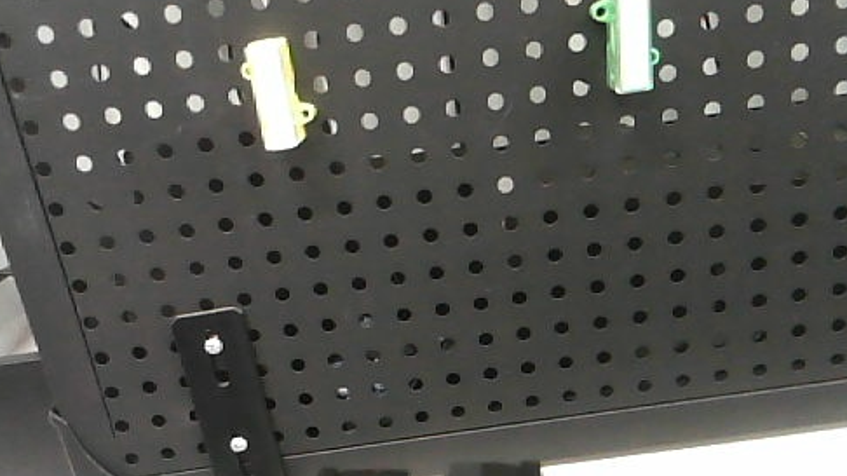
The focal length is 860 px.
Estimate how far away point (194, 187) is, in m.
0.34
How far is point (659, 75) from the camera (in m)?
0.32
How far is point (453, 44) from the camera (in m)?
0.32
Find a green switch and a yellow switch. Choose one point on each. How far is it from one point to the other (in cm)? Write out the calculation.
Green switch: pixel (630, 34), depth: about 29.9 cm
Yellow switch: pixel (279, 93), depth: about 30.8 cm
Difference in the image plane: about 12.5 cm
Depth difference = 30.8 - 29.9 = 0.9 cm
Total distance = sqrt(difference in the image plane^2 + depth difference^2) = sqrt(12.5^2 + 0.9^2) = 12.5 cm
